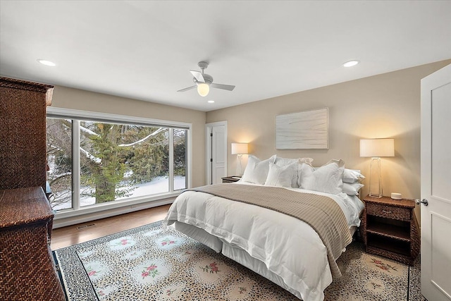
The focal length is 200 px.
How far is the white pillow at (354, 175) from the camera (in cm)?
295.1
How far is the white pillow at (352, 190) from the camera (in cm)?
281.4
